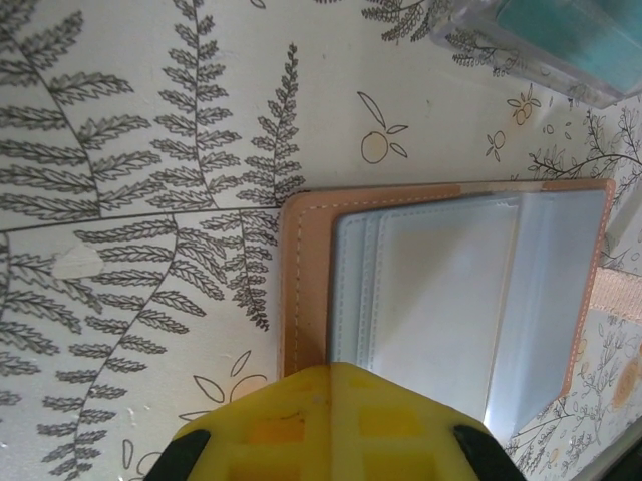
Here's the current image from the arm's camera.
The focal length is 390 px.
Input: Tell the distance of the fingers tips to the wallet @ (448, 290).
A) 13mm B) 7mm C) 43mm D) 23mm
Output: C)
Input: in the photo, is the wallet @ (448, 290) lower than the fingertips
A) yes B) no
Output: B)
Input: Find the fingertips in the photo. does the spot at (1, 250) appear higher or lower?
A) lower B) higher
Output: B)
